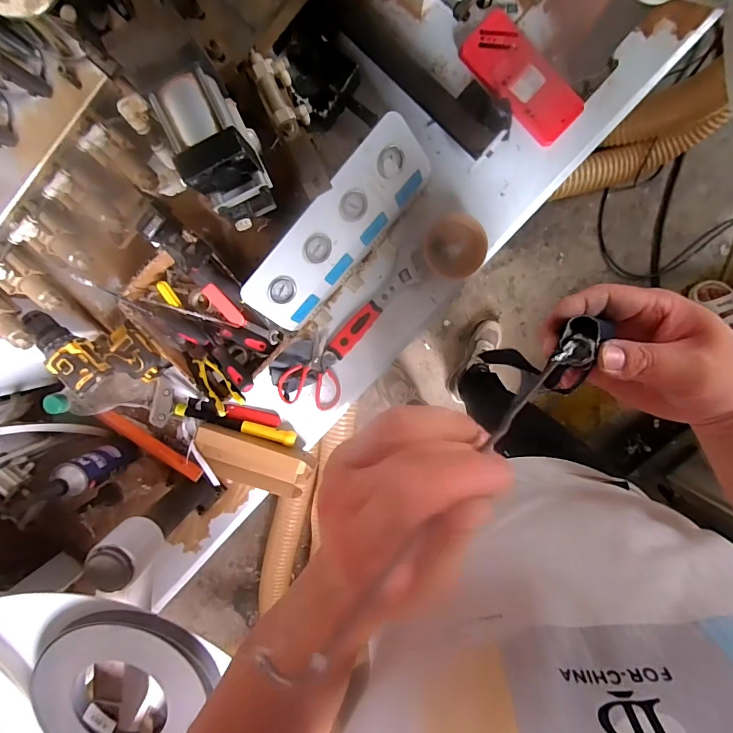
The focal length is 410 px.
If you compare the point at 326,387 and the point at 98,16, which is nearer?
the point at 98,16

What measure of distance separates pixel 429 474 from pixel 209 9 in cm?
57.5

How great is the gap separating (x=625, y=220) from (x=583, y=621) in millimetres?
1360

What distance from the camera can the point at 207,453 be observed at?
841mm

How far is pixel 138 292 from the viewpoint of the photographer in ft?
2.514

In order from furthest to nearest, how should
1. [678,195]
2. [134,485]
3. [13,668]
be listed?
1. [678,195]
2. [134,485]
3. [13,668]

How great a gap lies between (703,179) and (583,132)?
0.777 m

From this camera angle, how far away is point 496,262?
1.298 m

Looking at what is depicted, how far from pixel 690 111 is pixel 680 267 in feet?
1.463

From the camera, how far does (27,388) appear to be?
750mm

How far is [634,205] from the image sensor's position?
48.79 inches

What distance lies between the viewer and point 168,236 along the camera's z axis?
63.3 centimetres

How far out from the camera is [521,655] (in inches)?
8.41

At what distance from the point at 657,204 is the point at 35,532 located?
1938 millimetres

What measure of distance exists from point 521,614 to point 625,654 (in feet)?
0.165

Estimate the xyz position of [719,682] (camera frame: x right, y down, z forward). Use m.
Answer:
(0.154, 0.138, 0.178)

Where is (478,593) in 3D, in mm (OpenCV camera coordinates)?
(69, 140, 252)

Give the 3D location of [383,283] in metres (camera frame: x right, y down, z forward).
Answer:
(0.032, -0.161, 0.793)

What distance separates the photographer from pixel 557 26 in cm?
71.8

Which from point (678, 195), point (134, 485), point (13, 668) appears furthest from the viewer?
point (678, 195)

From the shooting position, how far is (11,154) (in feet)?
1.607

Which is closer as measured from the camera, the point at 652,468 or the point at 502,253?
the point at 652,468

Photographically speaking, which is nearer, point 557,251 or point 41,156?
point 41,156
